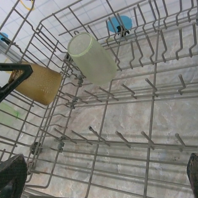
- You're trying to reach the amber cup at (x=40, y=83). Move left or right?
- left
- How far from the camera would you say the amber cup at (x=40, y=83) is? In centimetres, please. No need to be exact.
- 30 centimetres
